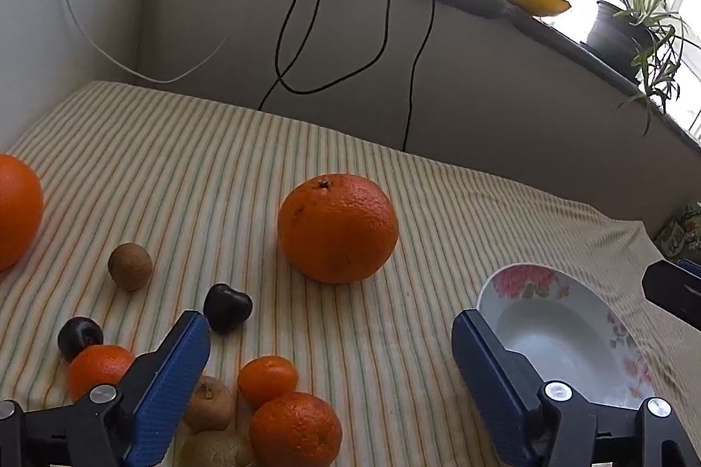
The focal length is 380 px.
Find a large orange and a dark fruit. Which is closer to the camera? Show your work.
Large orange: pixel (338, 225), depth ≈ 20.8 cm
Dark fruit: pixel (227, 306), depth ≈ 18.2 cm
Depths: 18.2 < 20.8
Closer to the camera: dark fruit
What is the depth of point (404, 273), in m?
0.260
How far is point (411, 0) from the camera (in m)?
0.407
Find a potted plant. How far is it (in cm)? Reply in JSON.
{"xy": [625, 34], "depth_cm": 43.0}
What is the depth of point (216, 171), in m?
0.280
